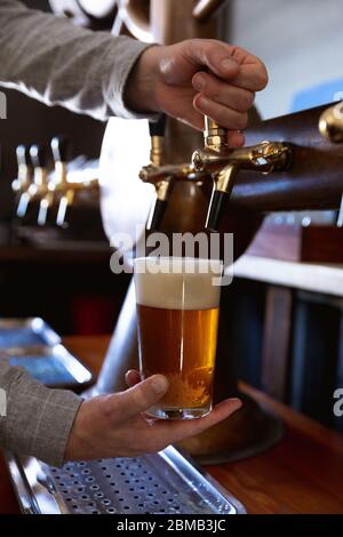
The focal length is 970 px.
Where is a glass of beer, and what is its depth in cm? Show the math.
Pixel: (178, 330)
Endpoints: (174, 257), (184, 418)
Span in pixels = √((184 - 174)² + (418 - 257)²) = 161 px
Physical span ≈ 14.6 cm
Depth = focal length × physical span / span in pixels = 970 × 14.6 / 161 = 88.0 cm
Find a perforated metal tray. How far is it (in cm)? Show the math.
Pixel: (121, 488)
Endpoints: (14, 483), (240, 504)
Span in pixels = √((240 - 14)² + (504 - 483)²) = 227 px
Physical span ≈ 23.7 cm
Depth = focal length × physical span / span in pixels = 970 × 23.7 / 227 = 101.3 cm
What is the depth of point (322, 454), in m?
1.163
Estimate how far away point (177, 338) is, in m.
0.874
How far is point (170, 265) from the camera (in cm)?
87.1
